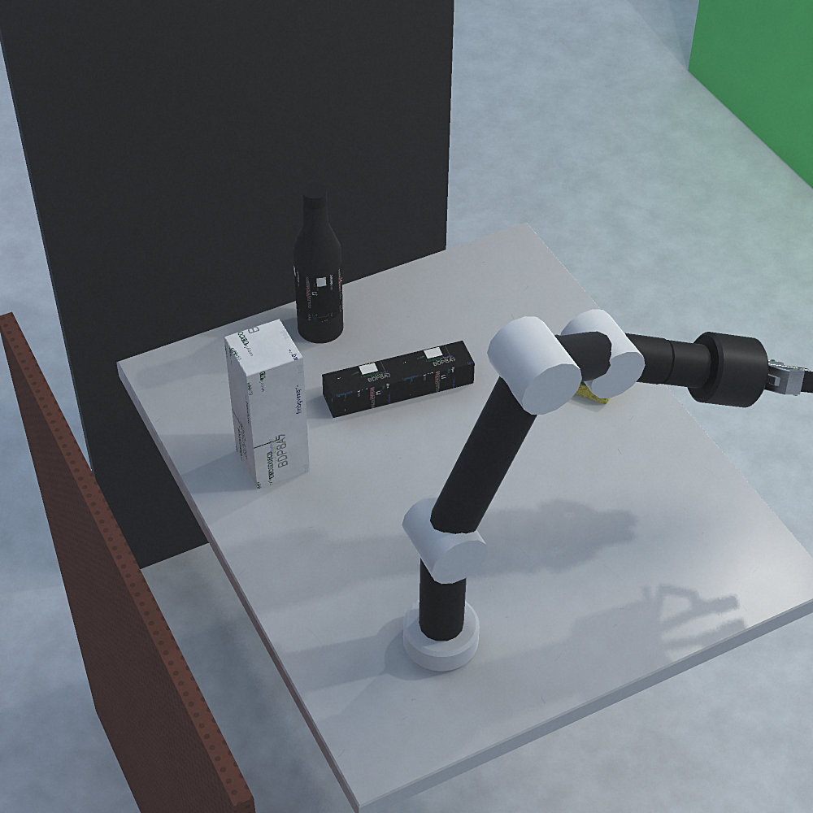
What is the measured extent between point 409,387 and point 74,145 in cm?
55.4

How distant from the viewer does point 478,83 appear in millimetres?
3725

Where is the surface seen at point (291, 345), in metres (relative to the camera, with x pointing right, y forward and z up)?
(-0.129, 1.801, 0.069)

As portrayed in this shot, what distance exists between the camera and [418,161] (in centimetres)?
241.9

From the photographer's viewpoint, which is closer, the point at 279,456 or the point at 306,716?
the point at 306,716

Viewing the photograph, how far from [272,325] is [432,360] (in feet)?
0.86

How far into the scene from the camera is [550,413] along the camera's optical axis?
2.00m

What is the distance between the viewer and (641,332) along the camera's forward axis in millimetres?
3170

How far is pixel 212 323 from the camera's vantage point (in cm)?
244.7

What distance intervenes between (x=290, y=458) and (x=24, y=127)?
1.857 ft

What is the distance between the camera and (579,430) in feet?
6.50

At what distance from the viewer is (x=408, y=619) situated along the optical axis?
174.4 cm

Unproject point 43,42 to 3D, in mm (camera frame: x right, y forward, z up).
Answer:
(-448, 1978, 449)

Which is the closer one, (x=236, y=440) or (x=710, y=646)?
(x=710, y=646)

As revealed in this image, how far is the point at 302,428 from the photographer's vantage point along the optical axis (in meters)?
1.87

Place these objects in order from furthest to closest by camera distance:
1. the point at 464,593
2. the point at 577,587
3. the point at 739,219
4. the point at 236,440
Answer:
1. the point at 739,219
2. the point at 236,440
3. the point at 577,587
4. the point at 464,593

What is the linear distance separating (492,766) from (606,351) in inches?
43.47
